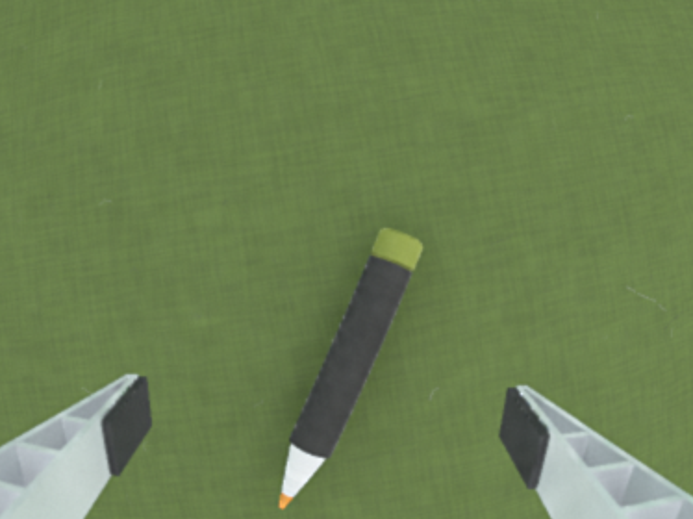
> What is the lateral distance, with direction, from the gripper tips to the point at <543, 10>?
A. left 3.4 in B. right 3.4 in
B
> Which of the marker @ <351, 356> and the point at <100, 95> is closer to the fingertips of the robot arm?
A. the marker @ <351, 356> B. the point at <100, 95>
A
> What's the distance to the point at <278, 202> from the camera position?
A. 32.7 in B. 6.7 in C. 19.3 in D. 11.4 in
B
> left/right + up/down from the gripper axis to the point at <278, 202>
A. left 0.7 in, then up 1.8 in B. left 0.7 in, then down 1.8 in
A
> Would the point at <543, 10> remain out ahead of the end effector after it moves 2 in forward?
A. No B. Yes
B
